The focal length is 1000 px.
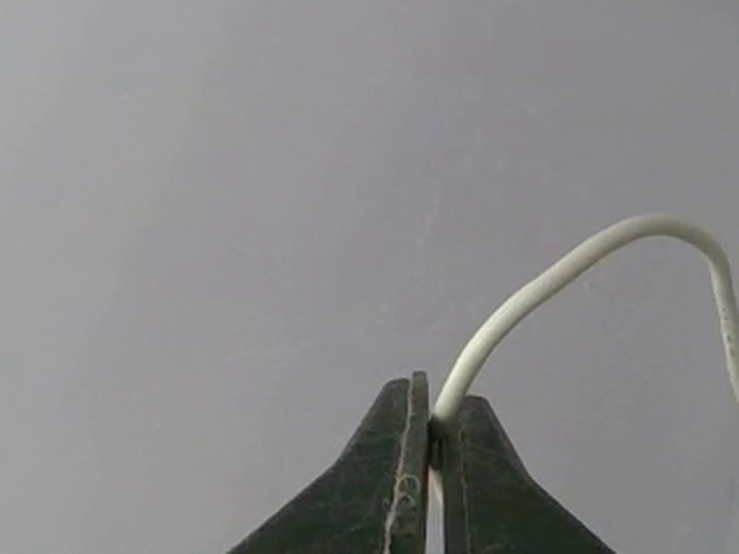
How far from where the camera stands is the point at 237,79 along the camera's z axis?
2.371ft

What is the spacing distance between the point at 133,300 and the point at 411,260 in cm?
19.8

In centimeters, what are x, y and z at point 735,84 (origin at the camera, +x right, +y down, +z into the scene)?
(30.0, -15.7, 79.9)

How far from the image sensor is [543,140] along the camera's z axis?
0.765m

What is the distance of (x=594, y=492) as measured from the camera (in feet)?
2.514

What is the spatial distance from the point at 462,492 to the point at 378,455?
15 mm

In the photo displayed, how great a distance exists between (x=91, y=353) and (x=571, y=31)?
0.429m

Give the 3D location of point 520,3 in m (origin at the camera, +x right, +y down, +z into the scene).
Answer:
(0.117, -0.209, 0.766)

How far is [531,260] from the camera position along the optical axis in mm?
760

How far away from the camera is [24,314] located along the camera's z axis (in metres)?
0.690

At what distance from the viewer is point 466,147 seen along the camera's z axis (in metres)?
0.754

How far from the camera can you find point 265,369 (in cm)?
71.9

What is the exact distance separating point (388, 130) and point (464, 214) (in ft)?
0.275

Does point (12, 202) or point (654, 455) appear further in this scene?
point (654, 455)

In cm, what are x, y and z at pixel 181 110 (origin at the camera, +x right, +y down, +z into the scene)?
(-12.9, -11.6, 71.5)

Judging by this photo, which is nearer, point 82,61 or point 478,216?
point 82,61

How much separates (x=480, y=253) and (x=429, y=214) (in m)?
0.049

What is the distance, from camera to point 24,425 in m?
0.688

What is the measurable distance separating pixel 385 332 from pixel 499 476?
0.632 m

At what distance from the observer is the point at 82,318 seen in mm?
697

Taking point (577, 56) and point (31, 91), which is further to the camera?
point (577, 56)
